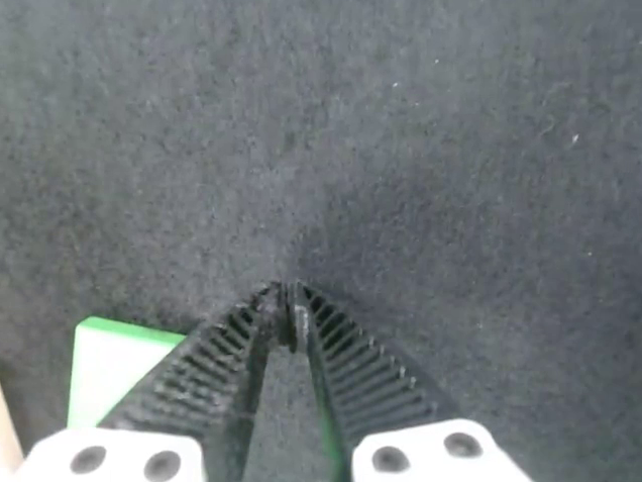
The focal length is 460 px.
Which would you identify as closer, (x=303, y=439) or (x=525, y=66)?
(x=525, y=66)

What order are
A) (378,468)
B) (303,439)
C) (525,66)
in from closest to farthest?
(378,468), (525,66), (303,439)

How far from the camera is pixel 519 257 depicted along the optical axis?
0.12 m

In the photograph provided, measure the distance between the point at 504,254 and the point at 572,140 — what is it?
0.109 ft

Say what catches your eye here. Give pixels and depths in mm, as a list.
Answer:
- green square (111, 368): 125 mm

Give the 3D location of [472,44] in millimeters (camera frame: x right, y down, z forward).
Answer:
(37, -48, 113)

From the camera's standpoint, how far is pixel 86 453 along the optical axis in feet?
0.24

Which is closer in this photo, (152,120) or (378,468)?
(378,468)

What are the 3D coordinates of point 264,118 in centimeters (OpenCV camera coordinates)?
(-1.5, -3.2, 11.9)

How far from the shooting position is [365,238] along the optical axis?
0.12m

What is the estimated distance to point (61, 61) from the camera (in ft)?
0.38

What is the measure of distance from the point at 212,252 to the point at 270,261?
0.053ft

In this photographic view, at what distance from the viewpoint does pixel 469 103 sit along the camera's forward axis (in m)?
0.12

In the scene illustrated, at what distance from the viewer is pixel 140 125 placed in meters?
0.12

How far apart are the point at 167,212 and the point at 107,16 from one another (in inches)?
2.01

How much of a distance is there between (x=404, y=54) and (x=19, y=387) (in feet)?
0.48

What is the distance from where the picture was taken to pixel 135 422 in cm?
8.1

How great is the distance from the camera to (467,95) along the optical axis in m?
0.12
